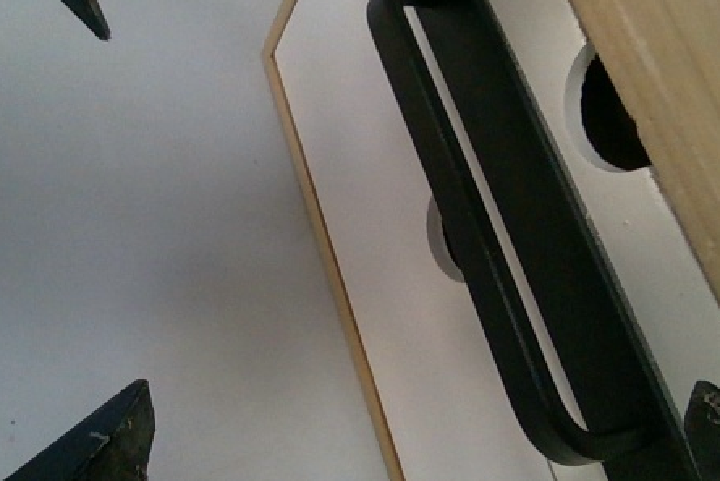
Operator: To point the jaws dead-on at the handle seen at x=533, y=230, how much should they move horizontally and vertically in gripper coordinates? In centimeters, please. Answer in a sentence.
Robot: The alignment correction needed for the handle seen at x=533, y=230 in the gripper frame is 4.8 centimeters to the right and 2.5 centimeters down.
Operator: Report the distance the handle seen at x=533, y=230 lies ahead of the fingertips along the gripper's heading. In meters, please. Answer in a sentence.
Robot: Moving straight along its axis, the tool tip reaches the level of the handle seen at x=533, y=230 after 0.104 meters.
